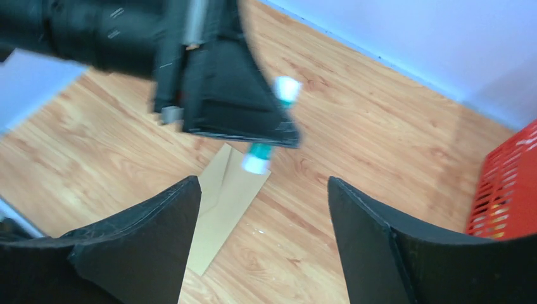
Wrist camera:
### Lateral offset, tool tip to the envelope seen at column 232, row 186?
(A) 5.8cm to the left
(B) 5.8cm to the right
A

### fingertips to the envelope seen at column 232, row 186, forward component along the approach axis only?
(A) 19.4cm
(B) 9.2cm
A

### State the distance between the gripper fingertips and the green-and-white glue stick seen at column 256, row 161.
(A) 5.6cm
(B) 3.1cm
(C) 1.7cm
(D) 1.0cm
A

